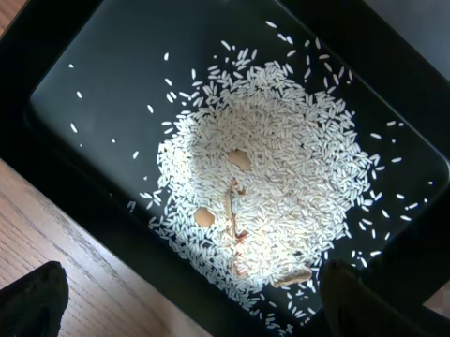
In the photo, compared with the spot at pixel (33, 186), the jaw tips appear lower.
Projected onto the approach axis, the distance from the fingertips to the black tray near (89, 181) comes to 11.1 cm.
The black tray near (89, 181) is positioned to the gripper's left.
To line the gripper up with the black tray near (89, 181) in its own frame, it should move 6.8 cm left and 2.6 cm down.
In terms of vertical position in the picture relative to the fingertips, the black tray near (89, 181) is further up.
